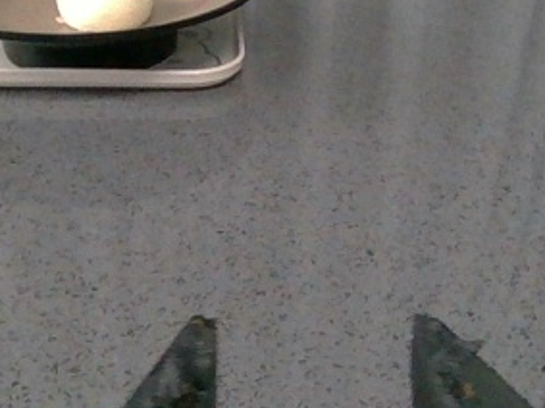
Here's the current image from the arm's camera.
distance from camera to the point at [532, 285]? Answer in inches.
12.3 inches
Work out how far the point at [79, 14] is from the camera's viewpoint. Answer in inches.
17.5 inches
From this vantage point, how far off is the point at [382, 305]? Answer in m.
0.299 meters
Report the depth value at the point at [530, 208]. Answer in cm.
36.1 centimeters
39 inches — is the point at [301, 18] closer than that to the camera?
yes
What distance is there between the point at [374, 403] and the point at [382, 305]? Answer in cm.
5.1 centimeters
